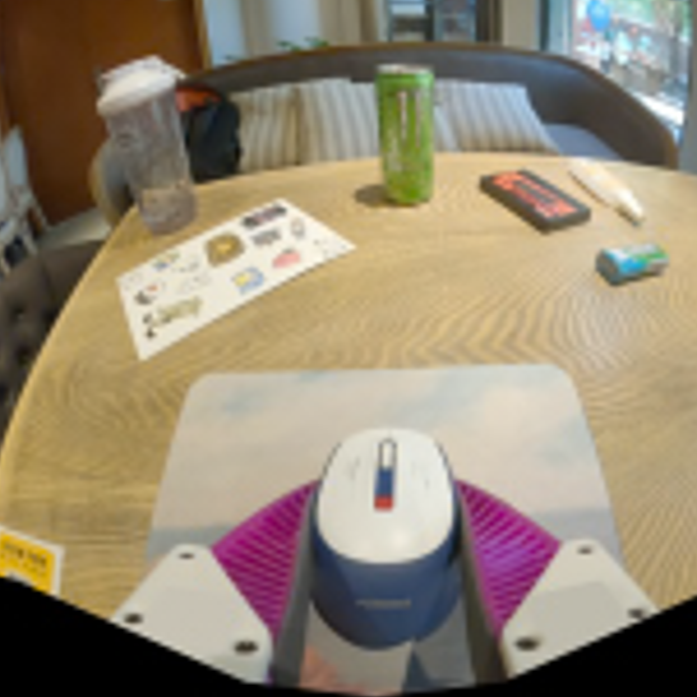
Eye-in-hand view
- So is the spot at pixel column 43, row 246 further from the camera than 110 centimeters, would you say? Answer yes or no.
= Yes
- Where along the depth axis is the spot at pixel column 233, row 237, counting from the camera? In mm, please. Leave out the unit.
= 409
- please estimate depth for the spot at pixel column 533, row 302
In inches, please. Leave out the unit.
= 11.6
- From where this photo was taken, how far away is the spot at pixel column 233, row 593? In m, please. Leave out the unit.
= 0.082
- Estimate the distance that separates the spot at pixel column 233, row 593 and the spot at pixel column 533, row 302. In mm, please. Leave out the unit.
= 291
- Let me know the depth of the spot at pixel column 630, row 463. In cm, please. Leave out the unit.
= 19.0
